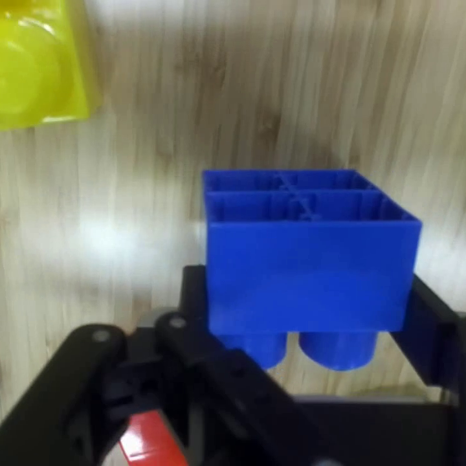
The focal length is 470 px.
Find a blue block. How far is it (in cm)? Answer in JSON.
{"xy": [314, 238], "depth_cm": 13.3}
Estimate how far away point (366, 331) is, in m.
0.146
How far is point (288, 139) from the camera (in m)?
0.191
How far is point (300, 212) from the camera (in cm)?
14.5
